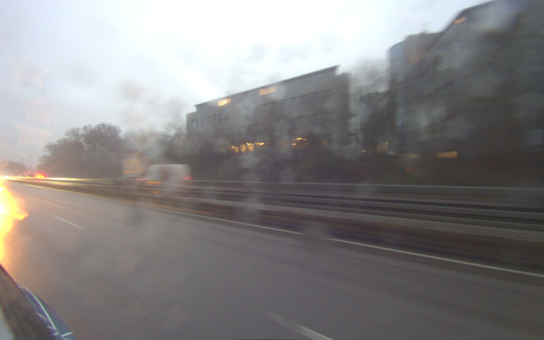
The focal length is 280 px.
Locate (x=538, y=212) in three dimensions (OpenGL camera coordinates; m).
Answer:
(4.78, -0.75, -4.99)

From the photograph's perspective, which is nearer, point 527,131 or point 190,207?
point 190,207

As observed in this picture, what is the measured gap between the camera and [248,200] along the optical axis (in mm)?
9917

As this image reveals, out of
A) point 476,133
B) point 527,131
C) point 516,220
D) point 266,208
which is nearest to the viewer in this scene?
point 516,220

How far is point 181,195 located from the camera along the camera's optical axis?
13.0 metres

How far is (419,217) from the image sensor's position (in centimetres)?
617

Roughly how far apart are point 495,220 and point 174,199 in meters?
14.2

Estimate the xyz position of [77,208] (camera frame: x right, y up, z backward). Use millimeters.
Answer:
(-8715, -1748, -12968)

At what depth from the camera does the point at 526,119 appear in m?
18.6

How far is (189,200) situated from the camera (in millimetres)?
14815

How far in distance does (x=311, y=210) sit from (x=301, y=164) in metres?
24.7

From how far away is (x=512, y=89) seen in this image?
62.3 ft

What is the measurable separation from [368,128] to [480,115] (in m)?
9.85

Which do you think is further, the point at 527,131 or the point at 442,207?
the point at 527,131

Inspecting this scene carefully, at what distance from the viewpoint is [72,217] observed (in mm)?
9960

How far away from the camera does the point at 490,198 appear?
565cm

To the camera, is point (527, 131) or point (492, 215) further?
point (527, 131)

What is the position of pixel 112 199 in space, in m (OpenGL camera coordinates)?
(-9.76, -1.87, -17.81)

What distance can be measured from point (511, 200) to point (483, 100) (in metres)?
18.8

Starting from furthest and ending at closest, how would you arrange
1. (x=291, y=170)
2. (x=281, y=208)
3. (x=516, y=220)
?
(x=291, y=170) > (x=281, y=208) > (x=516, y=220)

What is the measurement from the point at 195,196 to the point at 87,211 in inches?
175

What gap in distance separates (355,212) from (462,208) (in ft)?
7.43

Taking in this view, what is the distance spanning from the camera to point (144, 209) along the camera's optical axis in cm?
1269
